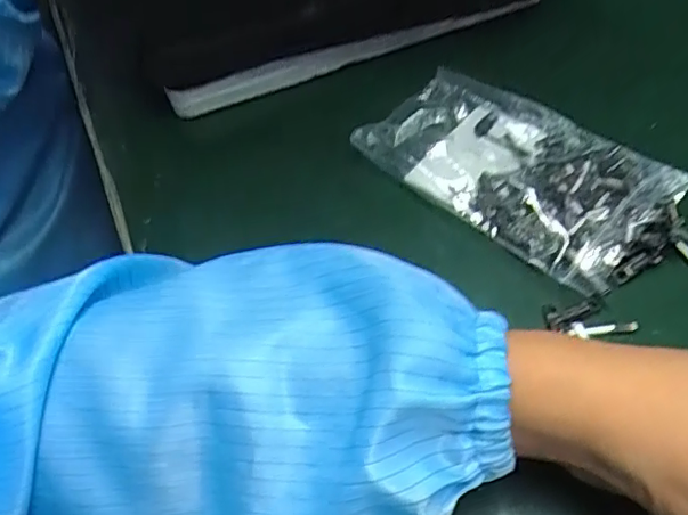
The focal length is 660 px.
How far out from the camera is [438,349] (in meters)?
0.194

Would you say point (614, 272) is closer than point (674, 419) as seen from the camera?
No

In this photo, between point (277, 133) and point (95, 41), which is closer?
point (277, 133)

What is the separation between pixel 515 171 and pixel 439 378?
0.173 m

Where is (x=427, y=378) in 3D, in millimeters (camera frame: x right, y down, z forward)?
(25, 36, 192)

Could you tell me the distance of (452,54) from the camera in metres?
0.447

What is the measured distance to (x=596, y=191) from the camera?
1.042ft

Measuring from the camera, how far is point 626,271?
29.1 centimetres

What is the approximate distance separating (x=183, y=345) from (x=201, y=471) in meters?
0.041

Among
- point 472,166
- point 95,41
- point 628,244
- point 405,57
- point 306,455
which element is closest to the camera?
point 306,455

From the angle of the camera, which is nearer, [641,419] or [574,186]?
[641,419]

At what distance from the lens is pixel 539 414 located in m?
0.192

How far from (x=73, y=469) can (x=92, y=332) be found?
4.6cm

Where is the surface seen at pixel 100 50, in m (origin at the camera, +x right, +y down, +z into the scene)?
(-0.175, -0.150, 0.482)

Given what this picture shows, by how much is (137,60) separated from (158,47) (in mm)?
49

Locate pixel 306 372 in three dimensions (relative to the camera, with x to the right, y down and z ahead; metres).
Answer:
(-0.012, 0.037, 0.214)

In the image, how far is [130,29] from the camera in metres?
0.416

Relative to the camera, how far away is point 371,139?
350mm

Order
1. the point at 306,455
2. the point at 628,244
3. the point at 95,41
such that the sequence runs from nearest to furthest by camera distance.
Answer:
the point at 306,455 < the point at 628,244 < the point at 95,41

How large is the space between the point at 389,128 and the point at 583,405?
0.210 metres

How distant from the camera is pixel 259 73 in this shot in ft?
1.288

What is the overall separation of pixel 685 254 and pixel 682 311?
2.7 cm

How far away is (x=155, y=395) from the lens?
0.219m
